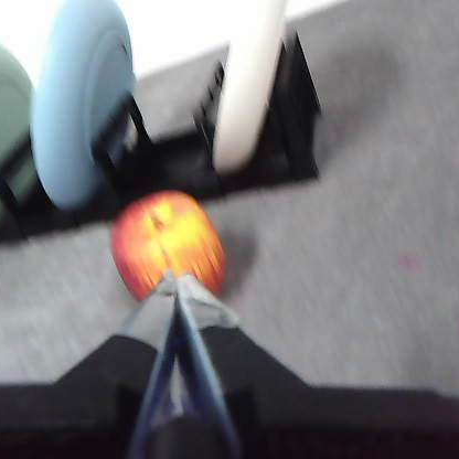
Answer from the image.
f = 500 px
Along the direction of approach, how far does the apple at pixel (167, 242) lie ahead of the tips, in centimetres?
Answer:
15.1 cm from the fingertips.
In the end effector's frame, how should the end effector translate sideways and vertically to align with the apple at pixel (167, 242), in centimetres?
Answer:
Move 0.6 cm to the left and 6.3 cm down.
